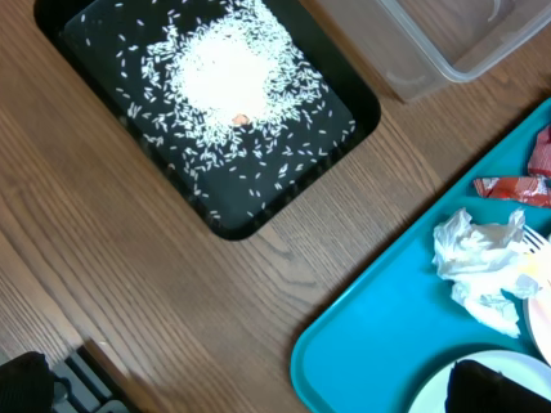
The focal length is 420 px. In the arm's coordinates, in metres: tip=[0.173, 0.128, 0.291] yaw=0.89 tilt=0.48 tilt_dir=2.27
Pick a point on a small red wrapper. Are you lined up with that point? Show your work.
Small red wrapper: pixel (525, 189)
Spot straight below the gripper: (218, 268)
Gap right in the picture ≈ 0.287 m
Gap up in the picture ≈ 0.077 m
Picture right, in the arm's axes = (cos(yaw), sin(yaw)) = (cos(0.89), sin(0.89)) = (0.629, 0.777)
Picture up, in the arm's axes = (-sin(yaw), cos(yaw)) = (-0.777, 0.629)
Move = gap right * picture right + gap up * picture up = 0.287 * (0.629, 0.777) + 0.077 * (-0.777, 0.629) = (0.121, 0.271) m
New position = tip + move = (0.173, 0.128) + (0.121, 0.271) = (0.294, 0.399) m
Length of the move = sqrt(0.121^2 + 0.271^2) = 0.297 m
Lined up (within 0.02 m)? 0.297 >= 0.02, so no
